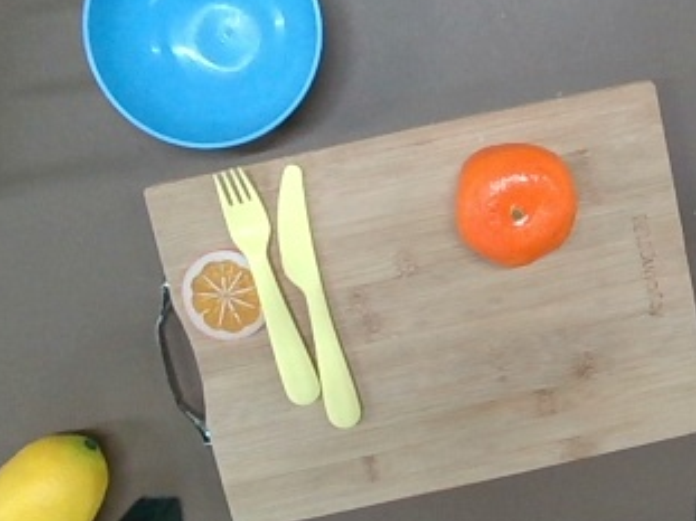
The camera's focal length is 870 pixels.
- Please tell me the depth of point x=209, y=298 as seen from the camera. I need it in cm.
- 57.5 cm.
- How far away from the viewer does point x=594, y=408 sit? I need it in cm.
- 56.5 cm.
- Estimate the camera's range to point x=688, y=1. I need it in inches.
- 20.5 in.
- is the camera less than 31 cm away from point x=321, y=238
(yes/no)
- No.
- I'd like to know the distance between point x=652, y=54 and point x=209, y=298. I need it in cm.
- 32.4 cm.
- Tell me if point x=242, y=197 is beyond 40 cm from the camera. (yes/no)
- Yes.
